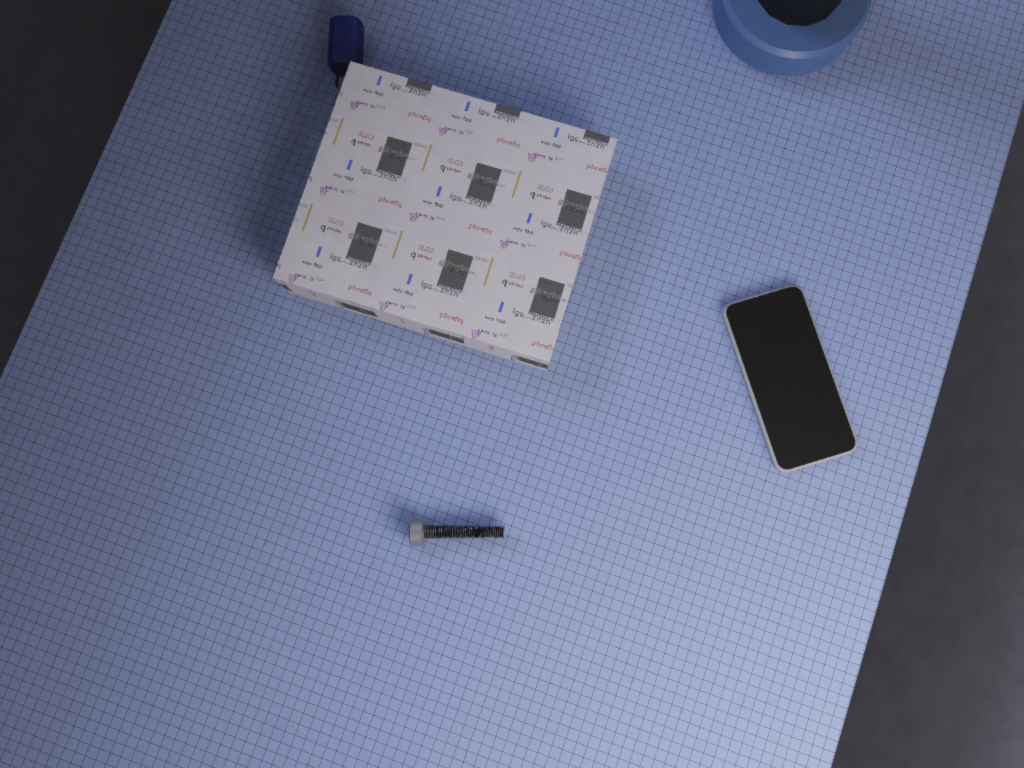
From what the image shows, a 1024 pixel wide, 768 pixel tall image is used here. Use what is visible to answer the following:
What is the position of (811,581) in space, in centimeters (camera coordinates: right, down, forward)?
(24.0, 15.9, 61.2)

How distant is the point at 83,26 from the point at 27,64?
0.063 m

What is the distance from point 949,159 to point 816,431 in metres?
0.270

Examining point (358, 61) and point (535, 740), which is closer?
point (535, 740)

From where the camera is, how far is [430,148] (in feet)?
1.994

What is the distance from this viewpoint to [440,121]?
2.004ft

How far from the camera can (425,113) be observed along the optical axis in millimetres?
612

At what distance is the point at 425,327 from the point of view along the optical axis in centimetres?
60.5

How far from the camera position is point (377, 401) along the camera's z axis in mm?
631

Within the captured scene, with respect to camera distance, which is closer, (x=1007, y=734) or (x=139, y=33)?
(x=139, y=33)

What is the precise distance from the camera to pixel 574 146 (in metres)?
0.608

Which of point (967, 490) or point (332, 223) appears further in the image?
point (967, 490)

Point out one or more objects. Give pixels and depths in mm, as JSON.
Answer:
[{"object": "box", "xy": [446, 215], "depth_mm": 600}, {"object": "bolt", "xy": [449, 531], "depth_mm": 601}]

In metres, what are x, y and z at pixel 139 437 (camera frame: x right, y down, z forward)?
(-0.306, 0.044, 0.627)

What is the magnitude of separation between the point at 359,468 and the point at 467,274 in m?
0.181

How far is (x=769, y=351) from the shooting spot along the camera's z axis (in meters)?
0.628

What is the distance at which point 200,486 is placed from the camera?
2.038 ft

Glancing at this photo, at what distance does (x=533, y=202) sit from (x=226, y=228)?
26.5cm
